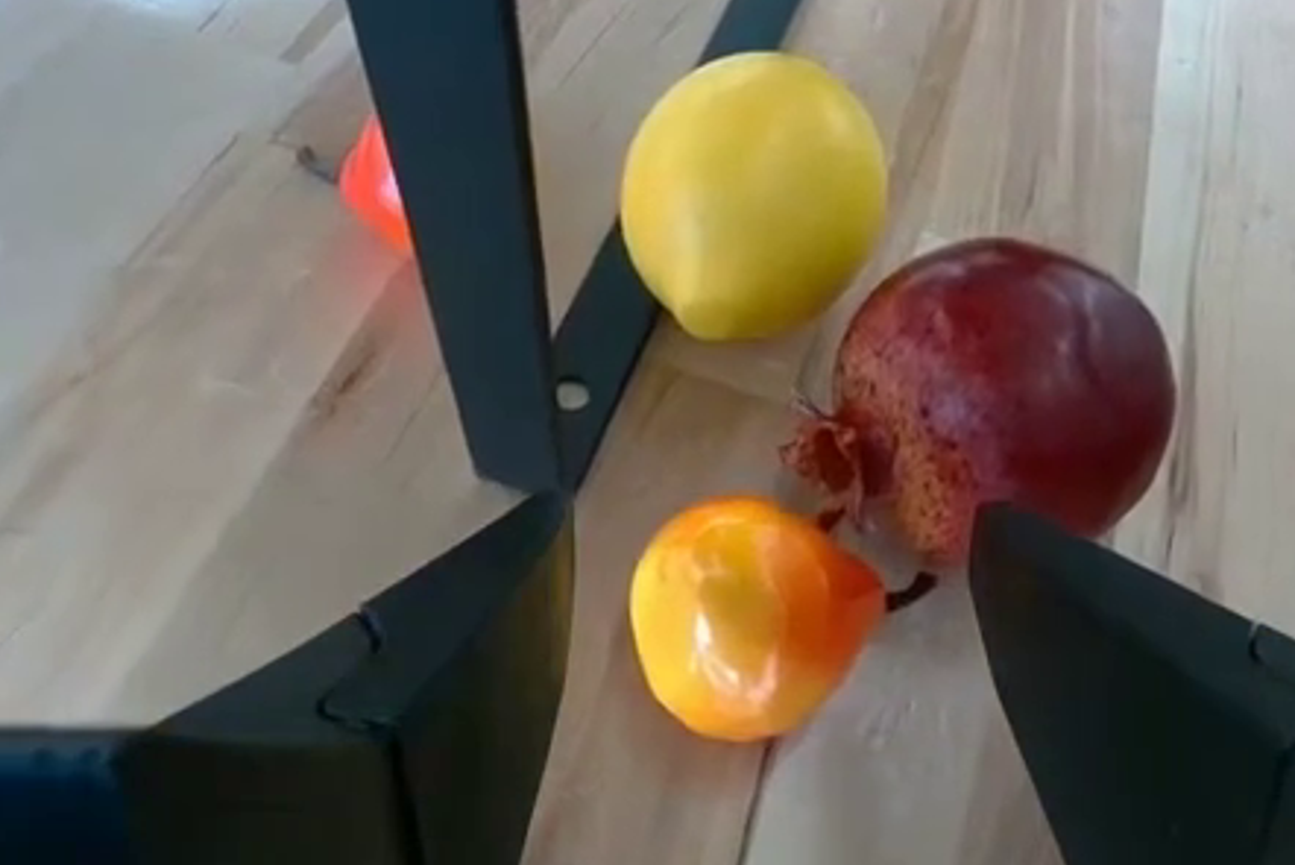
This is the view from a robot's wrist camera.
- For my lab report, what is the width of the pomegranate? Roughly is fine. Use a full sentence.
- The real-world width of the pomegranate is close to 5 cm.
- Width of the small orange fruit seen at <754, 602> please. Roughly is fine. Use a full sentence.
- Measured across, the small orange fruit seen at <754, 602> comes to 3 cm.
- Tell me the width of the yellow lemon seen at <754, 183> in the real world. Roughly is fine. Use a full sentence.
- The yellow lemon seen at <754, 183> is roughly 5 cm across.
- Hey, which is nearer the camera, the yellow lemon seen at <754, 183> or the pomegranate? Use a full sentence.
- Comparing how far the yellow lemon seen at <754, 183> and the pomegranate are from the camera, the nearer is the pomegranate.
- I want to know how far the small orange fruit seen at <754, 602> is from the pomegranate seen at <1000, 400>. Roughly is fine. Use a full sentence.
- A straight line from the small orange fruit seen at <754, 602> to the pomegranate seen at <1000, 400> would be 4 cm long.
